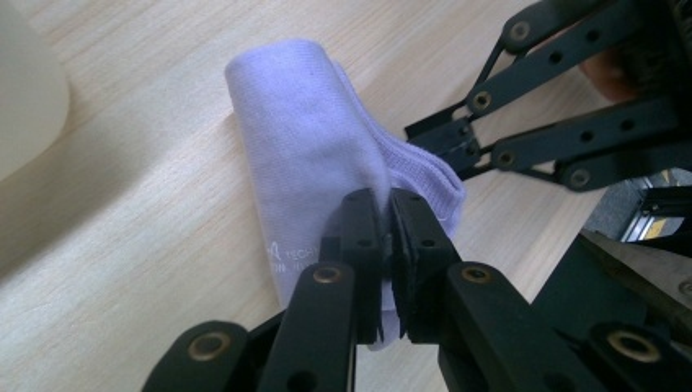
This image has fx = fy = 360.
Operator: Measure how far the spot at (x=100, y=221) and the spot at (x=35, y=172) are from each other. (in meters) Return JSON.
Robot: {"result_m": 0.024}
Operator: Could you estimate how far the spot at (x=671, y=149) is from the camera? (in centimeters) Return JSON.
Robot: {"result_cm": 10.2}
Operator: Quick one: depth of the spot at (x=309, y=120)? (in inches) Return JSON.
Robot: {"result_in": 3.4}
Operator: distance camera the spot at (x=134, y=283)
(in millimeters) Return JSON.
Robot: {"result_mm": 120}
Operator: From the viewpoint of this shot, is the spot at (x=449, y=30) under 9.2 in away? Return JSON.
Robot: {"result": true}
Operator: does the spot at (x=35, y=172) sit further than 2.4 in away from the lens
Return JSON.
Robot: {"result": true}
